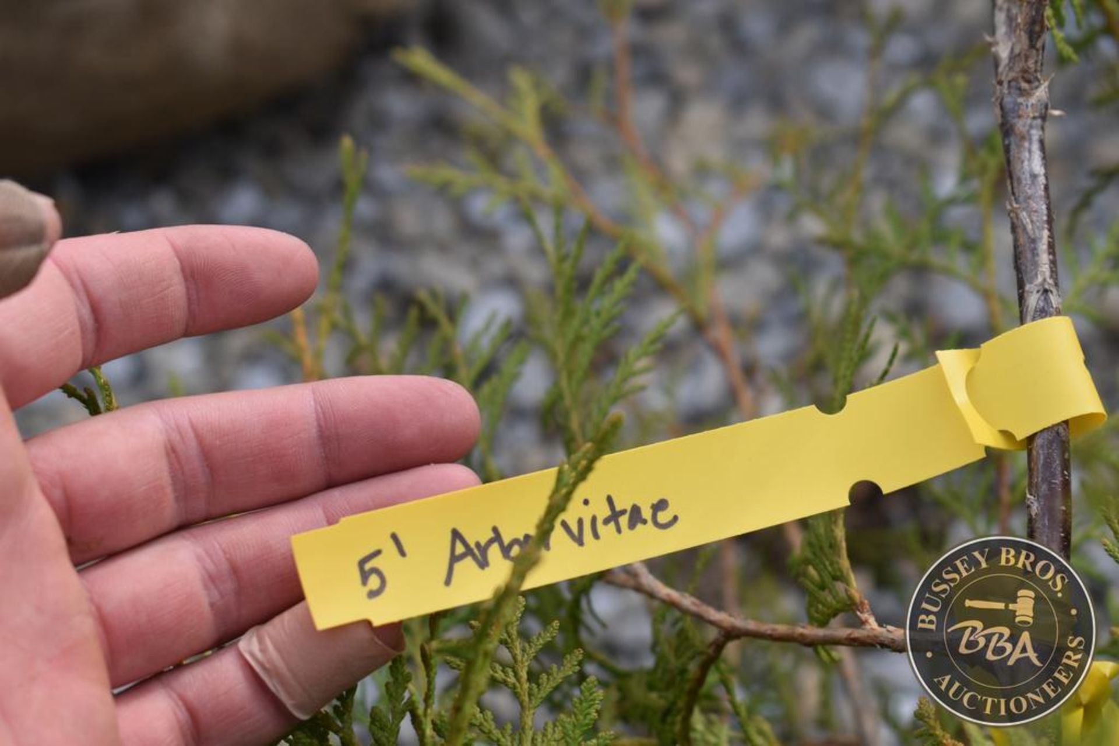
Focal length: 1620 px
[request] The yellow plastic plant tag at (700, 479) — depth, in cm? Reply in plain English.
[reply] The camera is separated from the yellow plastic plant tag at (700, 479) by 34.1 cm.
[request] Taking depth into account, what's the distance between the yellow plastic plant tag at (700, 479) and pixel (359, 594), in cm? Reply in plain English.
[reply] The Euclidean distance from the yellow plastic plant tag at (700, 479) to pixel (359, 594) measures 7.5 cm.
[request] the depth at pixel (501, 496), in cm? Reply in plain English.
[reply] The photo places pixel (501, 496) at a depth of 34.2 cm.
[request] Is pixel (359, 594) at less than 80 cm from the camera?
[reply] Yep.
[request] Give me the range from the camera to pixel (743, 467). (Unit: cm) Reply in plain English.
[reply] Pixel (743, 467) is at a depth of 34.0 cm.
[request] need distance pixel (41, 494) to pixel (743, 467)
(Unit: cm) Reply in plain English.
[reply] The 3D distance between pixel (41, 494) and pixel (743, 467) comes to 14.5 cm.
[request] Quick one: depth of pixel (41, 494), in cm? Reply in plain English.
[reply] From the lens, pixel (41, 494) is about 33.3 cm away.
